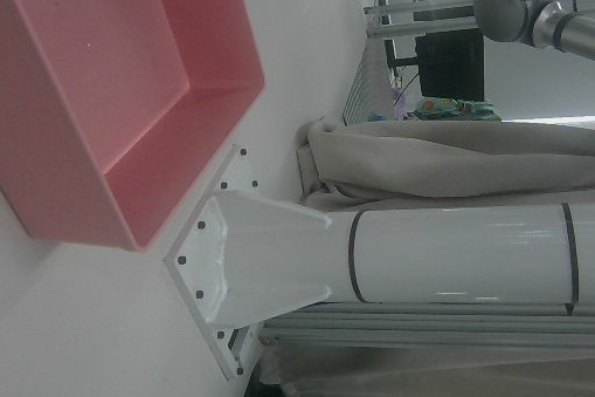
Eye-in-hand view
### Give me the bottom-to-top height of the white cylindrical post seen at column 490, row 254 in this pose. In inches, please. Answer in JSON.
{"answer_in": 17.3}

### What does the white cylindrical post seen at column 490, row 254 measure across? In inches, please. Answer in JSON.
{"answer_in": 4.4}

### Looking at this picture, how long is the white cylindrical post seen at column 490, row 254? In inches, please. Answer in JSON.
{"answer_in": 9.8}

